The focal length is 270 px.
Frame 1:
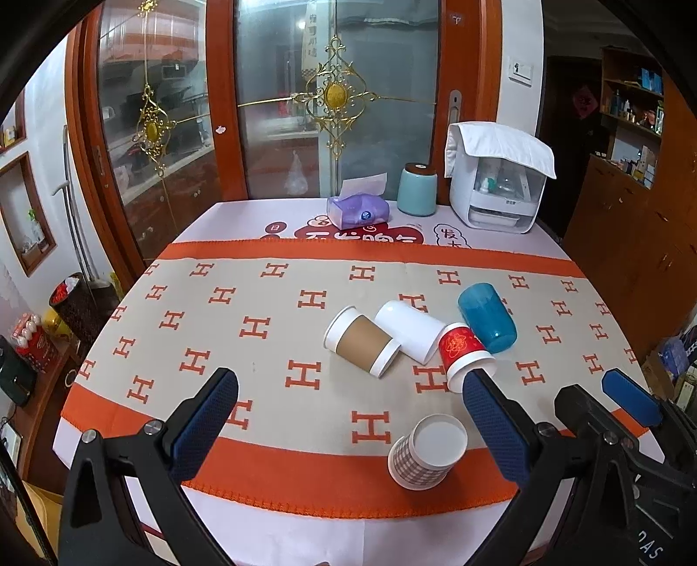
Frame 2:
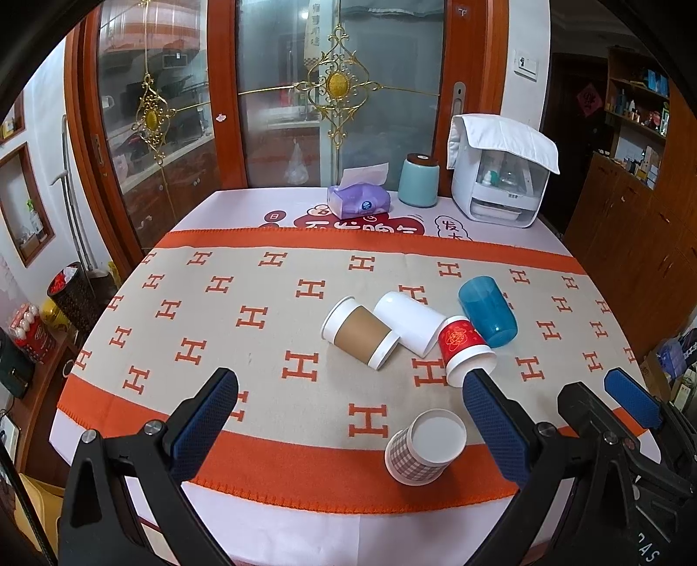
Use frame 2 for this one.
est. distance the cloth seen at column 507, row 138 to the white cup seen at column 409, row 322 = 53 cm.
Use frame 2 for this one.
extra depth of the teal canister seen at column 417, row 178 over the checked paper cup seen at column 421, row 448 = 44 cm.
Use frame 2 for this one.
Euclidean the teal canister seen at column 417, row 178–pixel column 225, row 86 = 63 cm.
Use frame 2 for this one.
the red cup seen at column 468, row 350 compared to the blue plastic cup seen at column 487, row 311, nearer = The red cup.
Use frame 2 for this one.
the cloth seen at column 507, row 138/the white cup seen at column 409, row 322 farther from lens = The cloth.
